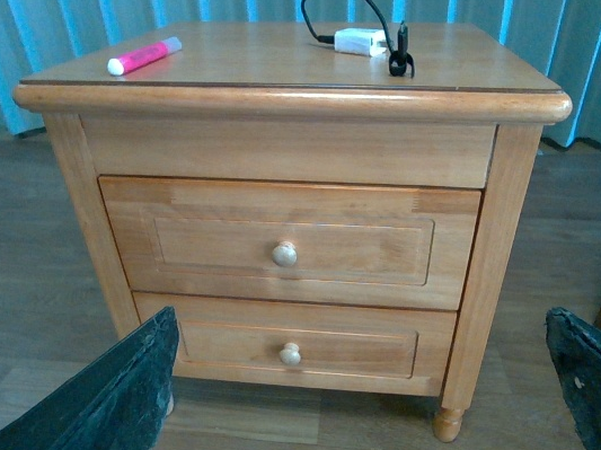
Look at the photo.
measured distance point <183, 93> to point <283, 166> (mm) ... 107
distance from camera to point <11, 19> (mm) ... 1463
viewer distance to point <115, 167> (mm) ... 443
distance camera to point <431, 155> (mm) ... 387
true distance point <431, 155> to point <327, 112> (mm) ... 99
